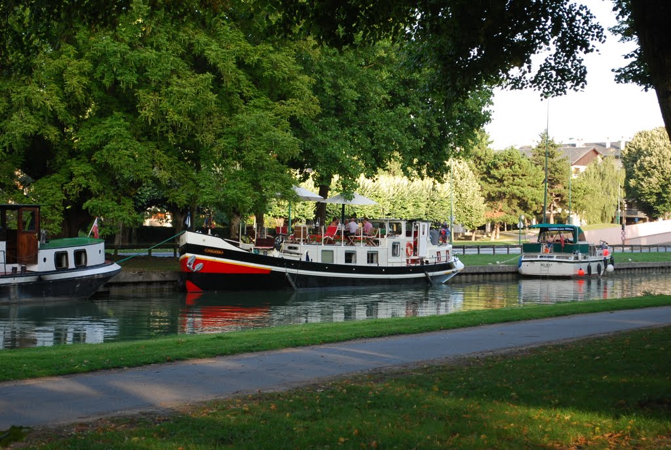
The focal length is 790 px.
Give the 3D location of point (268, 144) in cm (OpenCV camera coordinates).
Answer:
(-301, -362, 3544)

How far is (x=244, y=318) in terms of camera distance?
27.6 meters

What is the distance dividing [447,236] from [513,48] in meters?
36.0

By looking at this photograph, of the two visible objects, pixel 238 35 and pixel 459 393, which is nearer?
pixel 459 393

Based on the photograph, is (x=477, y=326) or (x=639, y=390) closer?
(x=639, y=390)

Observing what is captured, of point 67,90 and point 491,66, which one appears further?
point 67,90

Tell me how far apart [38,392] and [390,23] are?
10.5 m

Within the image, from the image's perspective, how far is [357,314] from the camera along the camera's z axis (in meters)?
29.6

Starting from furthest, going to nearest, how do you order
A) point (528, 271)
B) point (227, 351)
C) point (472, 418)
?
point (528, 271), point (227, 351), point (472, 418)

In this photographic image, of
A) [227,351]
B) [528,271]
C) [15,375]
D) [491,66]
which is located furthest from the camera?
[528,271]

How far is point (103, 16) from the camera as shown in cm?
1411

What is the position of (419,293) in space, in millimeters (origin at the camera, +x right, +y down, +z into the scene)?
(4342, 3541, 41031)

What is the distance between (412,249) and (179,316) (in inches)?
821

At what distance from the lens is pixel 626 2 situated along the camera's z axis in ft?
59.3

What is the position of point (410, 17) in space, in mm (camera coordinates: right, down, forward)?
(1586, -4390, 16688)

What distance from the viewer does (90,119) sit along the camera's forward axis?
114 ft

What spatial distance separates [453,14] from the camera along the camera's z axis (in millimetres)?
15781

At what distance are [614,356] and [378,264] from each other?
31.2m

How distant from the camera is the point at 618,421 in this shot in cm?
839

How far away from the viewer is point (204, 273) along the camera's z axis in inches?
1470

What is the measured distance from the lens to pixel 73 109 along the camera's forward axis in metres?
34.5

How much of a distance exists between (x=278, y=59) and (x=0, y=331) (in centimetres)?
1868

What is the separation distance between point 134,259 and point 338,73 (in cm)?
1484
